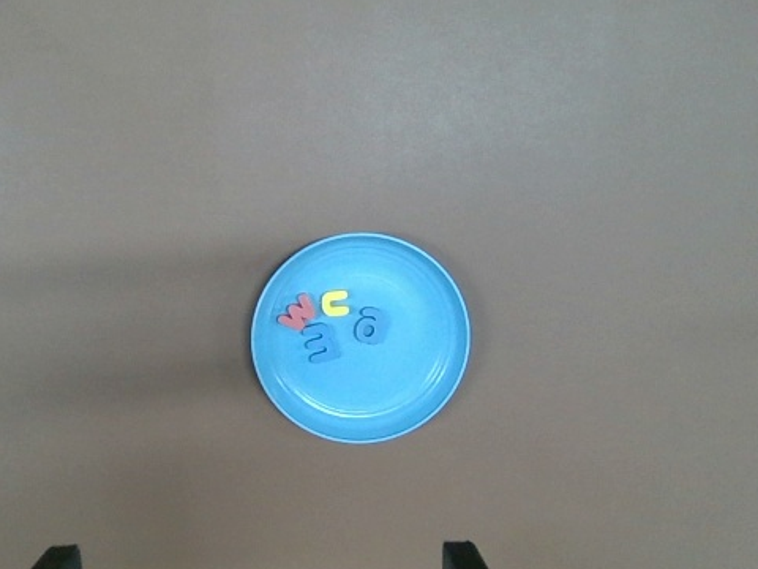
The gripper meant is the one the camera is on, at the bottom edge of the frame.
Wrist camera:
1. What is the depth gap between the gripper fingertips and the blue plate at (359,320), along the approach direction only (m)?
0.41m.
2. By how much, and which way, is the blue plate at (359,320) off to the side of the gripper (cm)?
6cm to the right or so.
